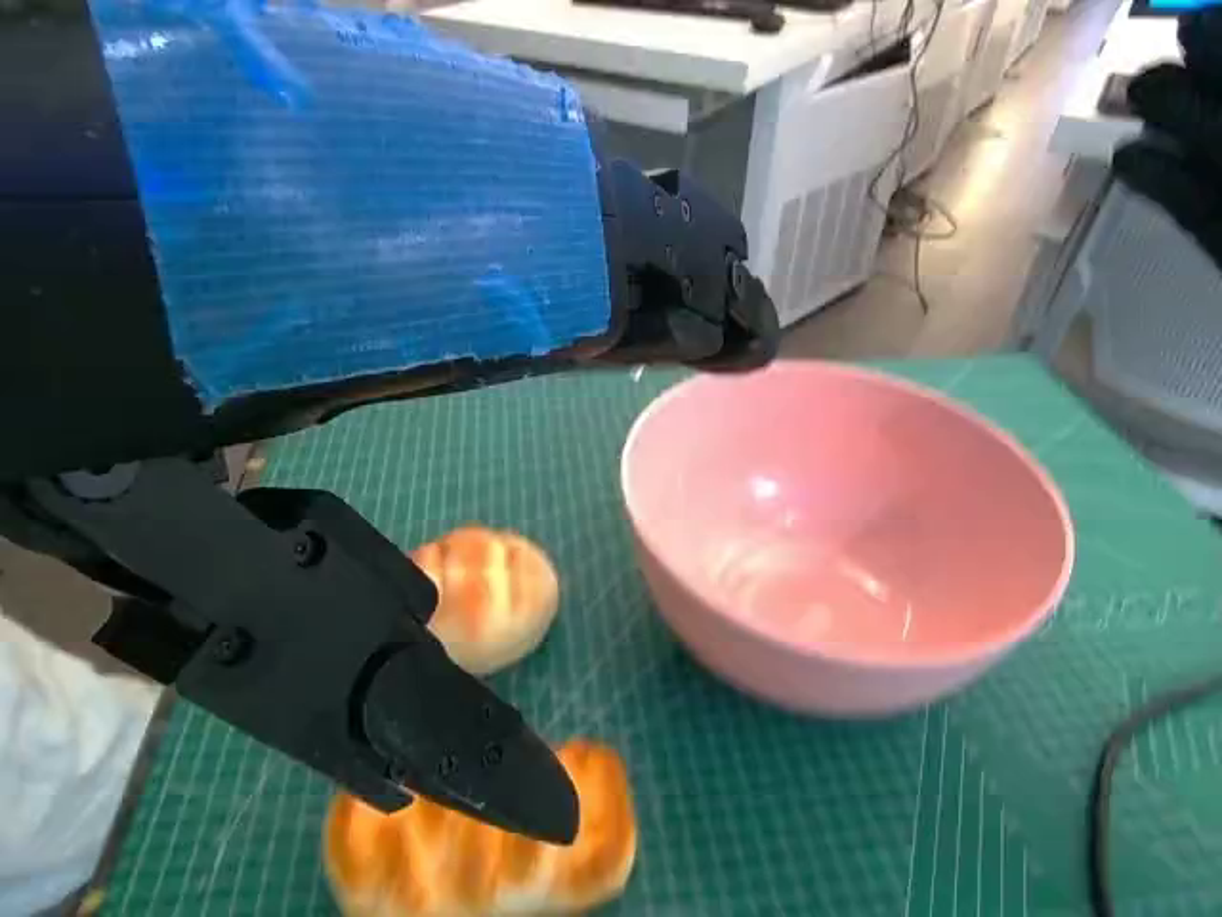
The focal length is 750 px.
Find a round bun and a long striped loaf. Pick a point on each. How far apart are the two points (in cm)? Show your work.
Round bun: pixel (485, 595), depth ~ 34.3 cm
Long striped loaf: pixel (478, 845), depth ~ 25.7 cm
Gap across the image ~ 7.3 cm
Depth gap = 34.3 - 25.7 = 8.6 cm
Straight-line distance = sqrt(gap across the image**2 + depth gap**2) = sqrt(7.3**2 + 8.6**2) = 11.3 cm
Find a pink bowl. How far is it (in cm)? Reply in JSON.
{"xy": [848, 539], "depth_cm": 41.5}
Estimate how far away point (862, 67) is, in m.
1.667
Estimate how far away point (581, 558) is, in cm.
42.3
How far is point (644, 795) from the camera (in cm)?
31.8
